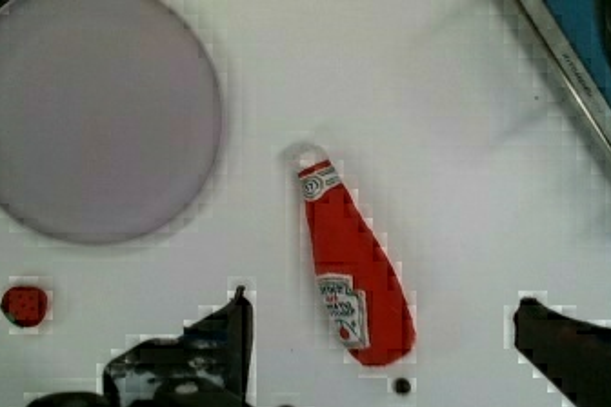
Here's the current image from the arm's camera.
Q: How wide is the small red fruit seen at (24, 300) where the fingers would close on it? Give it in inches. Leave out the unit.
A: 1.6
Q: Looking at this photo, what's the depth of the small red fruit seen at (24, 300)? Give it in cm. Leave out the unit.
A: 52.3
